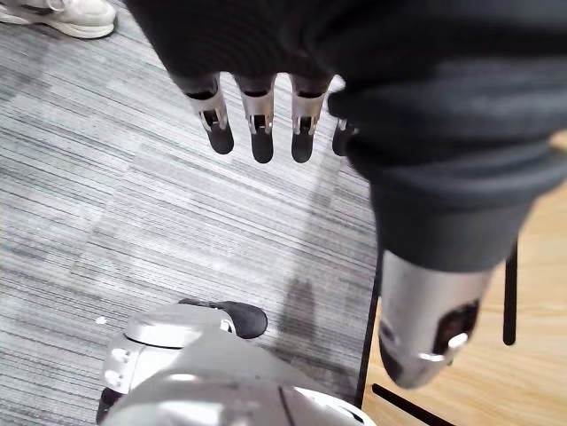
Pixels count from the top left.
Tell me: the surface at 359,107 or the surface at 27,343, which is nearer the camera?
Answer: surface at 359,107
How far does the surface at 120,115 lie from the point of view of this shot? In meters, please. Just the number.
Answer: 0.654
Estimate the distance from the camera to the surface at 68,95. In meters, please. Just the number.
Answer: 0.634
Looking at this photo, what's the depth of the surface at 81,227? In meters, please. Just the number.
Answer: 0.573
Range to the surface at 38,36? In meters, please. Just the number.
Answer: 0.653
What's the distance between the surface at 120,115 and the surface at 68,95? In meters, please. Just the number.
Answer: 0.122
